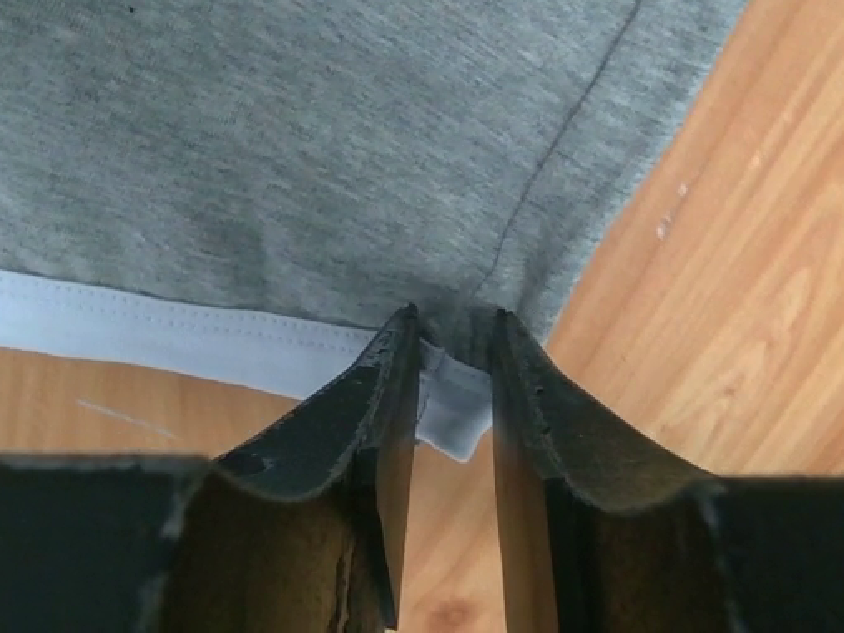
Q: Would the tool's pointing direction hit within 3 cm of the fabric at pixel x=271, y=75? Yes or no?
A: No.
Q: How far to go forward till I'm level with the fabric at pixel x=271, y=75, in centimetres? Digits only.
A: 2.4
